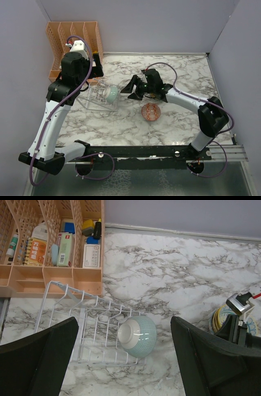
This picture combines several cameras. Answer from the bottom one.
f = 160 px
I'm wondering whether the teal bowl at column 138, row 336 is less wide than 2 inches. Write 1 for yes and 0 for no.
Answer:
0
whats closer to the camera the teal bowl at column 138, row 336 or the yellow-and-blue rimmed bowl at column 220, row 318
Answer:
The teal bowl.
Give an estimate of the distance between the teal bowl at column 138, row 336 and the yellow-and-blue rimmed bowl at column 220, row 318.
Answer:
About 0.269 meters.
